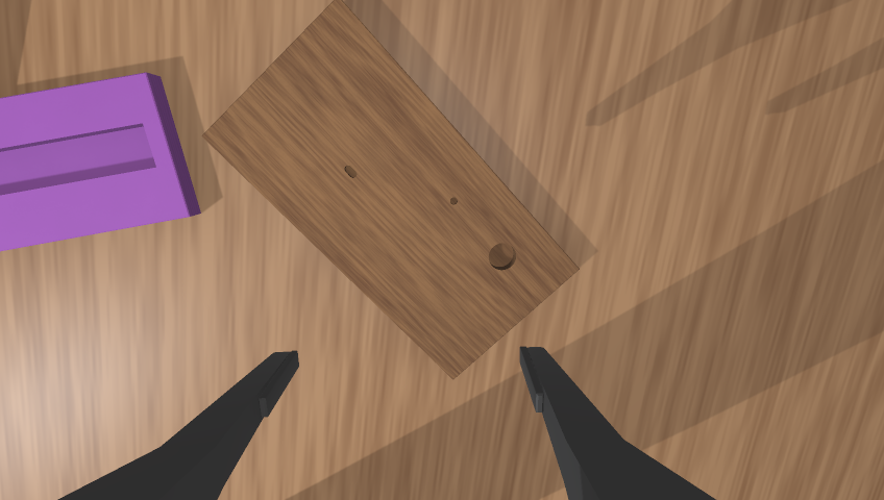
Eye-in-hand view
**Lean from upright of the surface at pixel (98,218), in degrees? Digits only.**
90

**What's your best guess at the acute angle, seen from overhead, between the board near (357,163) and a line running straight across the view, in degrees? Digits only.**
47

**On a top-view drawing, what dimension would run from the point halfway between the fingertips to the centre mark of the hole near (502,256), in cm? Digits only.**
5

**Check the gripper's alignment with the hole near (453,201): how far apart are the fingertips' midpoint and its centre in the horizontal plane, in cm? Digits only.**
5

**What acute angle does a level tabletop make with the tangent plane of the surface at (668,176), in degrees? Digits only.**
0

